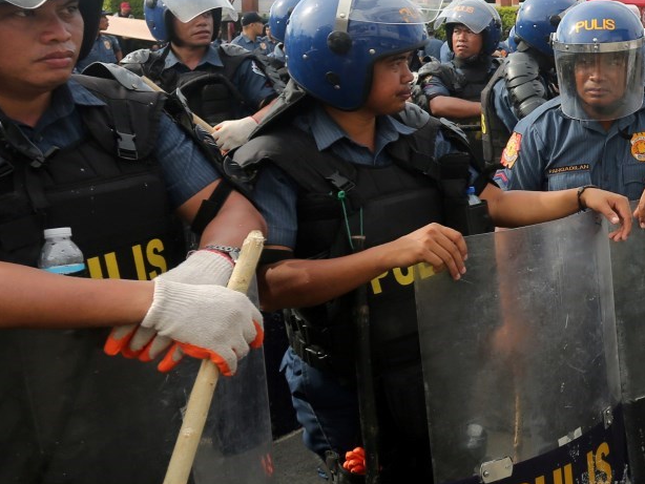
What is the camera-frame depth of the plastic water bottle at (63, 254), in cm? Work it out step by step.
Edge pixels: (65, 226), (65, 275)
Actual size across the view ≈ 8.8 cm
Size in pixels = 275 − 226 = 49 px
Focal length ≈ 900 px
Distance from the camera = focal length × actual size ÷ size in pixels = 900 × 8.8 ÷ 49 = 161.6 cm
